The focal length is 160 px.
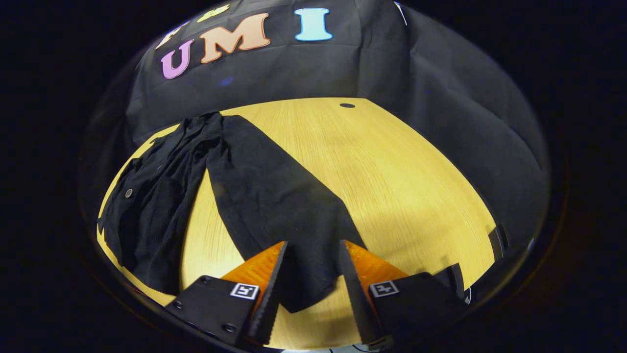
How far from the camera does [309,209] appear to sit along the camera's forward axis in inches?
6.82

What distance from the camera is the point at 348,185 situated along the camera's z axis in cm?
20.1

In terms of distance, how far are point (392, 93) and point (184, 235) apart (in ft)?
2.94

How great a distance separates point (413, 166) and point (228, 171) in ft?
0.97

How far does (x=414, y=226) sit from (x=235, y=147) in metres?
0.31

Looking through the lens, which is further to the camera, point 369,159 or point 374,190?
point 369,159

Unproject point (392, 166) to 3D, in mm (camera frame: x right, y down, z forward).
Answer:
(129, -45, 228)

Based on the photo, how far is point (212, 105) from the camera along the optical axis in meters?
0.59

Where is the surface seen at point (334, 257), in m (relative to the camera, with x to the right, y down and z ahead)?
(0.022, 0.068, 0.135)

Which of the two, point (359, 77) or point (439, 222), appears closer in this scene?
point (439, 222)

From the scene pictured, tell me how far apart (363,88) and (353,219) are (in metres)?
0.70

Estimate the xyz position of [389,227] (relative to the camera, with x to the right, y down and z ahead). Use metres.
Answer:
(0.086, 0.043, 0.156)

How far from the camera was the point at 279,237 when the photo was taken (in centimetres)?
15.2

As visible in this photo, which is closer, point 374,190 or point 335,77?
point 374,190

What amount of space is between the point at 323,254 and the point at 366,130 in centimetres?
30.2

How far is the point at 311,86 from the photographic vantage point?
22.09 inches

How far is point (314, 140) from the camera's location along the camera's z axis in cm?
28.0

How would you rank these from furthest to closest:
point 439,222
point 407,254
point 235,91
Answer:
point 235,91, point 439,222, point 407,254

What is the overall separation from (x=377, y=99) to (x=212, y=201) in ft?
2.57

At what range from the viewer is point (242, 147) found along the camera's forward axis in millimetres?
266

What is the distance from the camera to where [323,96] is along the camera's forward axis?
59.7cm

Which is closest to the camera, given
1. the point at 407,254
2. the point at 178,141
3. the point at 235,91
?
the point at 407,254

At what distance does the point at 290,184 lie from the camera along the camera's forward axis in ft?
0.65
